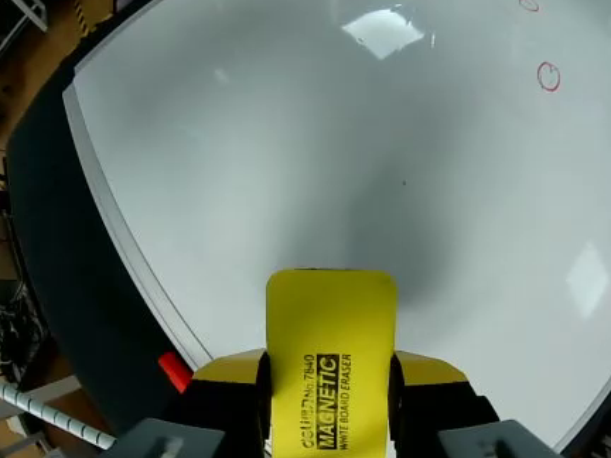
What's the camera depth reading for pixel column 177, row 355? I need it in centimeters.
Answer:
17.1 cm.
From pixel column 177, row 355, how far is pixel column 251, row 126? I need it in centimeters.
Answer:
15.7 cm.
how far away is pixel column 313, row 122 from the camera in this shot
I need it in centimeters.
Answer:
18.1 cm.
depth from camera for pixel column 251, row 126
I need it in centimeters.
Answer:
18.5 cm.
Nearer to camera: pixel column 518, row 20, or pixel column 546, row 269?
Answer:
Pixel column 546, row 269.
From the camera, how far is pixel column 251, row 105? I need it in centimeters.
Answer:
18.7 cm.
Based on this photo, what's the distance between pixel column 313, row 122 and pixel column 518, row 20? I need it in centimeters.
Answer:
24.1 cm.
